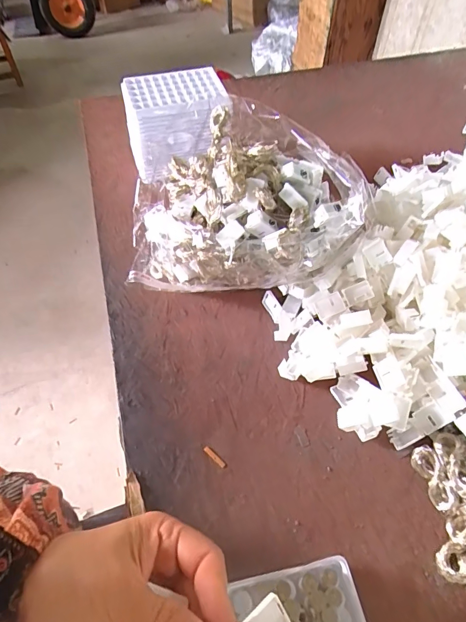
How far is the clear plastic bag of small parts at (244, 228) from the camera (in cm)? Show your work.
Edges: (134, 199), (370, 199)
True size ≈ 24.3 cm
Size in the image = 370 - 134 = 236 px
Focal length ≈ 390 px
Depth = focal length × true size / size in the image = 390 × 24.3 / 236 = 40.2 cm
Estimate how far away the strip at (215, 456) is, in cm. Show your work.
Edges: (204, 446), (225, 468)
True size ≈ 2.5 cm
Size in the image = √((225 - 204)² + (468 - 446)²) = 30 px
Depth = focal length × true size / size in the image = 390 × 2.5 / 30 = 32.5 cm
